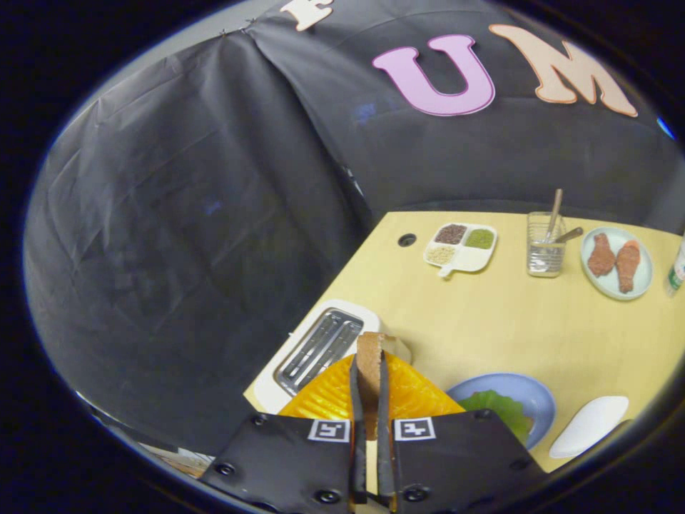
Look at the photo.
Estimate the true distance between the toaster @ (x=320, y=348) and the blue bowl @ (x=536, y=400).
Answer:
32.4 centimeters or so.
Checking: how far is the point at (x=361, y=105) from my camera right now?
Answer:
Depth: 57.5 centimeters.
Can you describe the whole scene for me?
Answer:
A gripper holds a brown piece over a light wood-coloured table set with a white toaster, a divided dish, a clear container of utensils and plates of food. Black sheeting hangs behind the table, with large pastel letters on it.
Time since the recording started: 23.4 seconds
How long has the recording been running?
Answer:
23.4 seconds
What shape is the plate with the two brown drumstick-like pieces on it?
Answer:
Round
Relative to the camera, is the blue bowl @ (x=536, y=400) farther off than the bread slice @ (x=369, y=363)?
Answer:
Yes.
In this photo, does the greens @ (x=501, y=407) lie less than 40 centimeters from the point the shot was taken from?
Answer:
Yes.
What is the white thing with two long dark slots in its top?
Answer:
It is a toaster.
